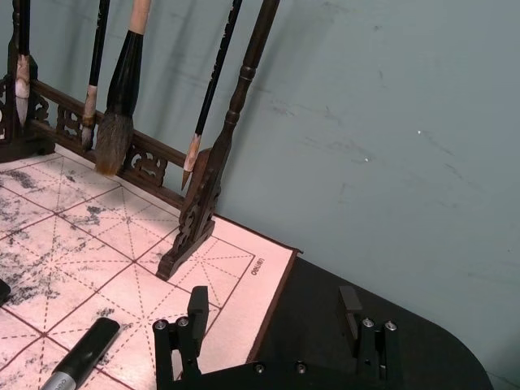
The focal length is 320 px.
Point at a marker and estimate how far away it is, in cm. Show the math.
Location: (82, 357)
Endpoints: (71, 350), (94, 367)
Size in the image = √((94 - 71)² + (367 - 350)²) = 29 px
Physical size ≈ 1.9 cm
Distance = focal length × physical size / size in the image = 320 × 1.9 / 29 = 21.0 cm
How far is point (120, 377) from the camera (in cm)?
22.0
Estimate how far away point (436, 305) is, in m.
0.41
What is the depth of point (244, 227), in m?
0.44
